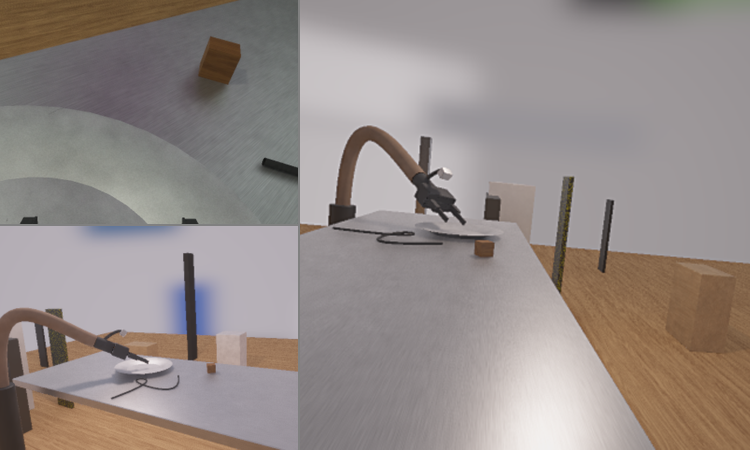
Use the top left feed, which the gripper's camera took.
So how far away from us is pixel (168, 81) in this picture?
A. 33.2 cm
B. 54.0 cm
A.
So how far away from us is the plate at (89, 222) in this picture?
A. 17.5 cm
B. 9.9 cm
A.
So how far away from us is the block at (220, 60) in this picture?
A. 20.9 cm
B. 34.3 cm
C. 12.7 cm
B.
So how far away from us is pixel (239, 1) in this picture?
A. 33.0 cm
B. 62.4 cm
B.
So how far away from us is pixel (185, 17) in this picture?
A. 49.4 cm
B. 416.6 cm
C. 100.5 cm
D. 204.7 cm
A.
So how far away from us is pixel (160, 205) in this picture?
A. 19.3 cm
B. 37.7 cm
A.
